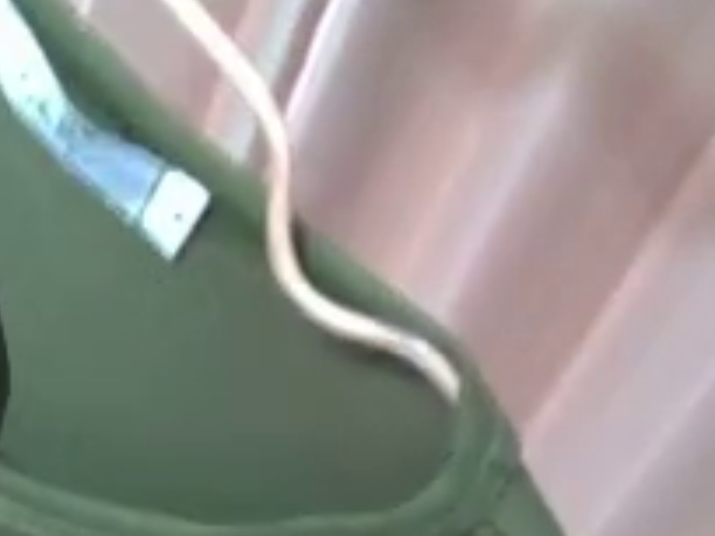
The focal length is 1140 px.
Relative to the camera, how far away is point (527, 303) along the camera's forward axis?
0.831 m

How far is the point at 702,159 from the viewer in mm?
737

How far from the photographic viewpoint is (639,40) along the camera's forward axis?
72.7 cm

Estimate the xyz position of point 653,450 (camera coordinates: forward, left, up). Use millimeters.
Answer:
(830, -217, -135)

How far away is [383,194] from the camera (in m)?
0.860

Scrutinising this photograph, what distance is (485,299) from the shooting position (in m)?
0.848

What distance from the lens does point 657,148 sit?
747 mm

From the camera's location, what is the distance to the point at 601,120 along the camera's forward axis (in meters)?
0.757

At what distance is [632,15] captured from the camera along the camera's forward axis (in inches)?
28.47

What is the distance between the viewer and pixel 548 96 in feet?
2.524
